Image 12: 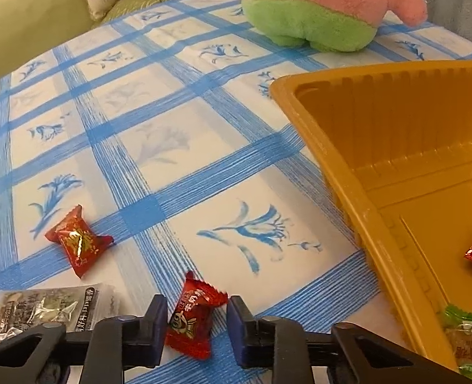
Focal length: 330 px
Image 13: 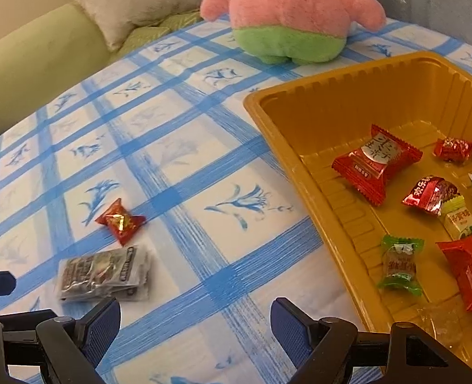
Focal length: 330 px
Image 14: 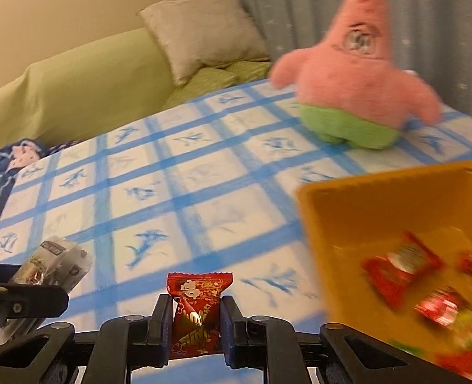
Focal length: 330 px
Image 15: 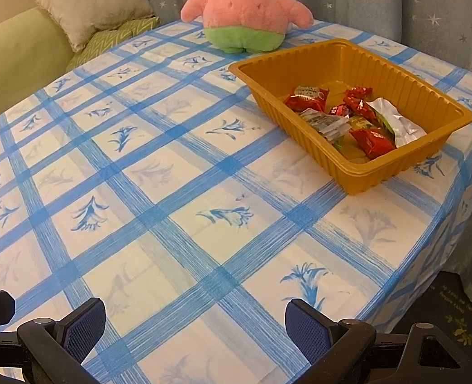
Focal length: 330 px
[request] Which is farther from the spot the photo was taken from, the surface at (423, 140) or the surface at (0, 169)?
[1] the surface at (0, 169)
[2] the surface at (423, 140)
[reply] [1] the surface at (0, 169)
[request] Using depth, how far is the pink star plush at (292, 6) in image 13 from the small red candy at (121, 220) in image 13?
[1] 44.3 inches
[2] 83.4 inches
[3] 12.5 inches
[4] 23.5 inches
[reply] [3] 12.5 inches
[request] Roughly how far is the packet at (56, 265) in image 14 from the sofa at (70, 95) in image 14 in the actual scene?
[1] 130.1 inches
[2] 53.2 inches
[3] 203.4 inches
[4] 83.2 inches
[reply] [2] 53.2 inches
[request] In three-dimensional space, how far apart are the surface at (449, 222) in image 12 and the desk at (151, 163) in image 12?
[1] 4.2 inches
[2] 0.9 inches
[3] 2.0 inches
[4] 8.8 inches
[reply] [4] 8.8 inches
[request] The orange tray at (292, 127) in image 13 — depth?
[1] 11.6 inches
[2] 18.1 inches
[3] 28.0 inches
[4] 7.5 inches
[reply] [1] 11.6 inches
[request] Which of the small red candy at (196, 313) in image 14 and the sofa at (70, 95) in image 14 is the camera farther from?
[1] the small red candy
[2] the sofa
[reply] [2] the sofa
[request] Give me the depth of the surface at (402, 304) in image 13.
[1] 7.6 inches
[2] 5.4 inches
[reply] [1] 7.6 inches
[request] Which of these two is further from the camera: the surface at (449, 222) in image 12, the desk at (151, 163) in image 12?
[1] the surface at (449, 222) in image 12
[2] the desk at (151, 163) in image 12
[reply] [2] the desk at (151, 163) in image 12
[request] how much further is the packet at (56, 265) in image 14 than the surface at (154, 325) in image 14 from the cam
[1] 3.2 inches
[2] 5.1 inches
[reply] [1] 3.2 inches
